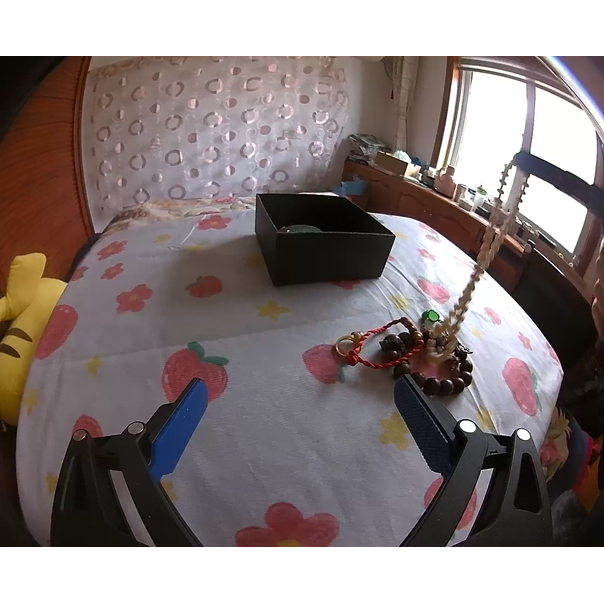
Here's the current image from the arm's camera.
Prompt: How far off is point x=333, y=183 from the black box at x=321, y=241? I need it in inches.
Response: Straight line: 89.1 inches.

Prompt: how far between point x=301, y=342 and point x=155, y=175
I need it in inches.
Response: 82.3 inches or so.

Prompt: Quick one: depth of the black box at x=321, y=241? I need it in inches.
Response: Maybe 7.9 inches.

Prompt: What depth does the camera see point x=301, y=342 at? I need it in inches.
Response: The camera is 7.0 inches from point x=301, y=342.

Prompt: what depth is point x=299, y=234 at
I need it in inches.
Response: Maybe 7.4 inches.

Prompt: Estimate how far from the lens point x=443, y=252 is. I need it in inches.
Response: Somewhere near 14.3 inches.

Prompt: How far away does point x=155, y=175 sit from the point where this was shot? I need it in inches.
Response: It's about 55.3 inches away.

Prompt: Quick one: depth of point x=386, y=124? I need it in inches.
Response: It's roughly 63.9 inches from the lens.

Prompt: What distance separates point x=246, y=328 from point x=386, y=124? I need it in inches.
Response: About 99.8 inches.

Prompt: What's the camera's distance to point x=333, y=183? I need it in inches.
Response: Roughly 81.4 inches from the viewpoint.

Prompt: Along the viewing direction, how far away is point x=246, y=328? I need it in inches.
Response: Estimated at 7.1 inches.

